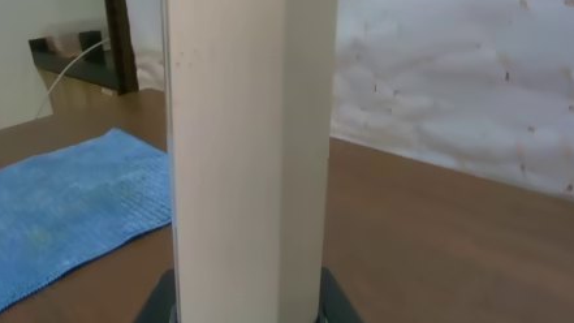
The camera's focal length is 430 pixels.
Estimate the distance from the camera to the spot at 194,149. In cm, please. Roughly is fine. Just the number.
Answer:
6
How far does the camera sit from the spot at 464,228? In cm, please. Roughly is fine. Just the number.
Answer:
41
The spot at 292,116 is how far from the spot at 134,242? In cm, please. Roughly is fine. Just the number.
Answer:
38
